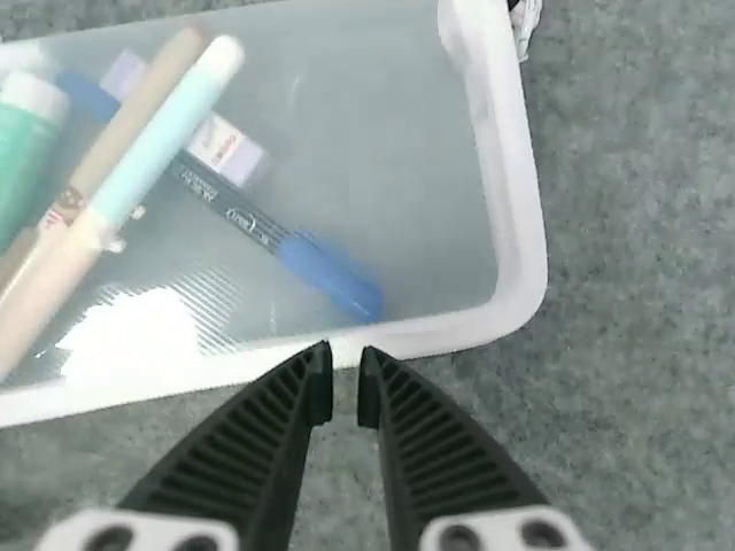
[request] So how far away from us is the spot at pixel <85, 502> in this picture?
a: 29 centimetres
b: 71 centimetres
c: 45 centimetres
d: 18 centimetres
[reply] d
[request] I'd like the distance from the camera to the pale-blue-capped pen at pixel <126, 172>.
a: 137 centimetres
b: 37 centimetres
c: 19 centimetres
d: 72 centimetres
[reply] c
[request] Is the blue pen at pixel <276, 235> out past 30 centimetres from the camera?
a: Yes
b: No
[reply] b
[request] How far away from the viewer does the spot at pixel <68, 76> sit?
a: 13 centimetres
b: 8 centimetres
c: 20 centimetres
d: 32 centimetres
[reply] c
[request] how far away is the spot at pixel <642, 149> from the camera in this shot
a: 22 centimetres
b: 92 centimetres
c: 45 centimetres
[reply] a
